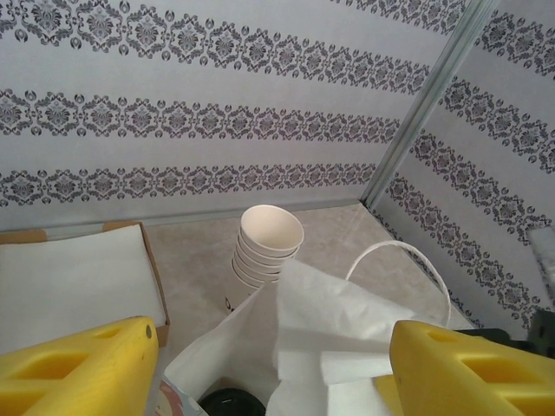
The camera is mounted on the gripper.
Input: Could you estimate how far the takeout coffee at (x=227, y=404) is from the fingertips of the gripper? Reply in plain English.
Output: Right now, the takeout coffee at (x=227, y=404) is 29.6 cm from the gripper tips.
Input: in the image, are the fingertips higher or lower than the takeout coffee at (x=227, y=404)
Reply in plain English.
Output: In the image, the fingertips appear higher than the takeout coffee at (x=227, y=404).
